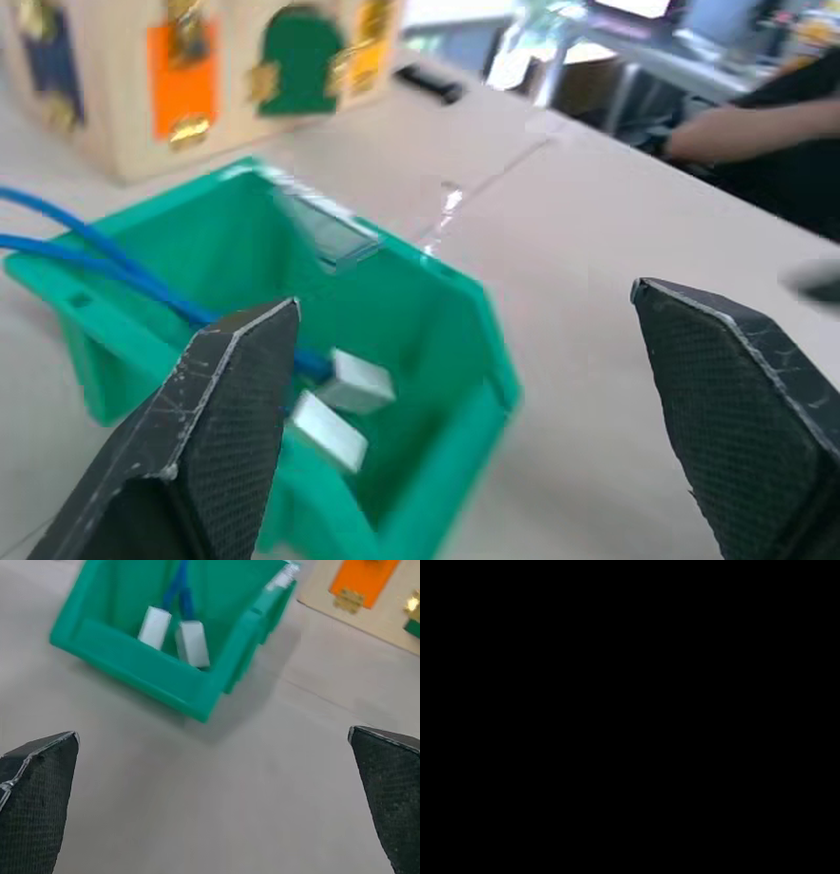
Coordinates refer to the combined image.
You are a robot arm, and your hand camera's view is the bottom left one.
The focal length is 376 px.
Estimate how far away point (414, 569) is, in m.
0.365
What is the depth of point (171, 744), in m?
0.233
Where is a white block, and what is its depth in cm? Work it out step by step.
Position in the image: (155, 628)
Endpoints: (143, 623), (165, 631)
Size in pixels = √((165 − 143)² + (631 − 623)²) = 23 px
Real size ≈ 1.7 cm
Distance = focal length × real size ÷ size in pixels = 376 × 1.7 ÷ 23 = 27.8 cm
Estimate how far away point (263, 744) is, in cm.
24.9
